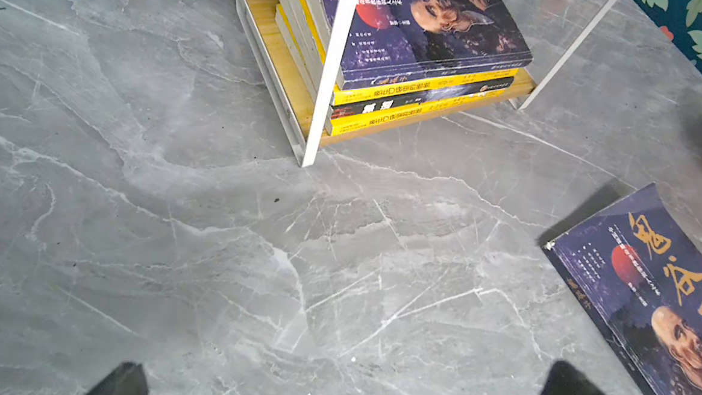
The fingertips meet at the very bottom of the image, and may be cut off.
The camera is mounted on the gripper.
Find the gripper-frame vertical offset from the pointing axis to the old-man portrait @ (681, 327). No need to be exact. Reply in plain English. The gripper should go 0.21 meters down.
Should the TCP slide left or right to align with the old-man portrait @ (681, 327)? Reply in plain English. It's right for the old-man portrait @ (681, 327).
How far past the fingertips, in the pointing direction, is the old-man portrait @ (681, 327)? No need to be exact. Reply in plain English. Estimated 0.20 meters.
